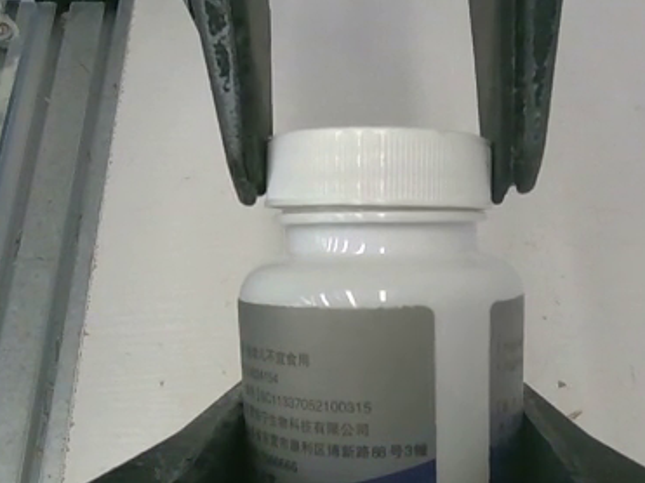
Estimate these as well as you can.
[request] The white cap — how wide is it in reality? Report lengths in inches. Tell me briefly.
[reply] That'd be about 0.4 inches.
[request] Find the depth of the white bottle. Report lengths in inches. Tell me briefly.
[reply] The white bottle sits about 3.9 inches away.
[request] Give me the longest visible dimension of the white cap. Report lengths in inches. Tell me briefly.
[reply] I'd guess 1.4 inches.
